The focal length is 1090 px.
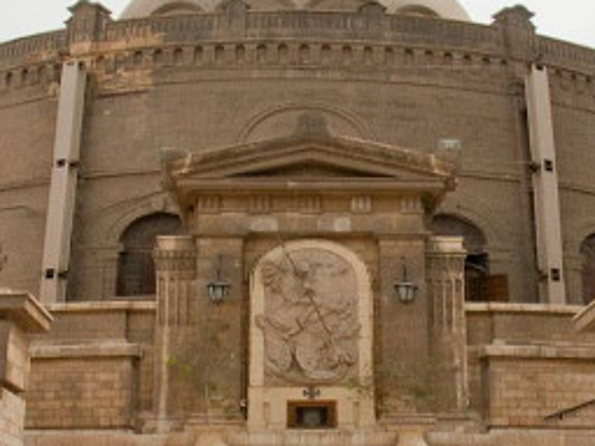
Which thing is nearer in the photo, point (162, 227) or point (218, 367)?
point (218, 367)

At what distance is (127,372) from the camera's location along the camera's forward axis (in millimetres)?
18824

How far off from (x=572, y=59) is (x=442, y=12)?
20.5 ft

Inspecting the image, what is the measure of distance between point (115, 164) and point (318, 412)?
15310 millimetres

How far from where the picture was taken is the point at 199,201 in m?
17.2

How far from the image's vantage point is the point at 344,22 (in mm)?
30943

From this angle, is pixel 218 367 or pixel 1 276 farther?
pixel 1 276

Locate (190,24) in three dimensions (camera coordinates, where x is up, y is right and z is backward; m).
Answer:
(5.61, -3.03, -30.79)

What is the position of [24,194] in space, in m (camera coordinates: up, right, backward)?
(0.78, -7.61, -30.40)

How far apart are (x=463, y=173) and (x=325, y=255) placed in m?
13.9

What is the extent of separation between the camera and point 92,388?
61.2ft

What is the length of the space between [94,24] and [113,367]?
50.1 ft

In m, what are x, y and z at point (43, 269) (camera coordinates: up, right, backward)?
(-1.21, -6.61, -28.32)

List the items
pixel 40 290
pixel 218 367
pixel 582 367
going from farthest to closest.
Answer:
pixel 40 290 > pixel 582 367 > pixel 218 367

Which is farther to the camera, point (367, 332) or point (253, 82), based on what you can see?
point (253, 82)

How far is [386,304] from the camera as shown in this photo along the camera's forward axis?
54.5ft

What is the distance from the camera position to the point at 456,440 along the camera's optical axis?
1434cm

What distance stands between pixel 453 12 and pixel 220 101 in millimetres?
11878

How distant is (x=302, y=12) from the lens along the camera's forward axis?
31.0m

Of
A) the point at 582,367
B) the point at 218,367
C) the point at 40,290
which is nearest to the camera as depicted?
the point at 218,367

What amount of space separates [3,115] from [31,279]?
5.44m

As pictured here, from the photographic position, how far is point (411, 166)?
17388 millimetres

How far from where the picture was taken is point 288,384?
632 inches
